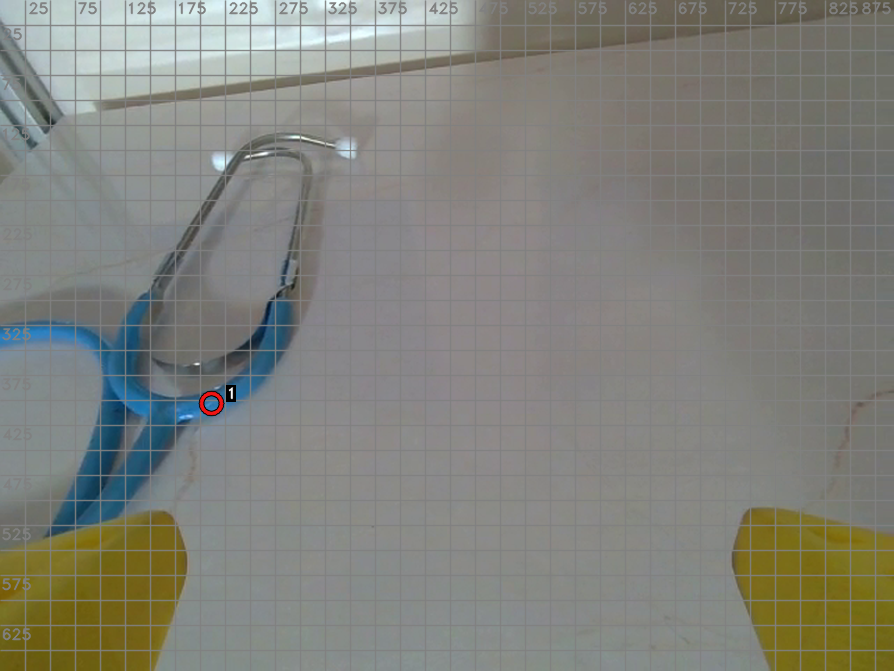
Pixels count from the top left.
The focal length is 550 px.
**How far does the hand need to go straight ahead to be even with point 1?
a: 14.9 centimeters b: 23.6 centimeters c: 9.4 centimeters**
c

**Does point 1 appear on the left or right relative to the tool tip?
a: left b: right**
a

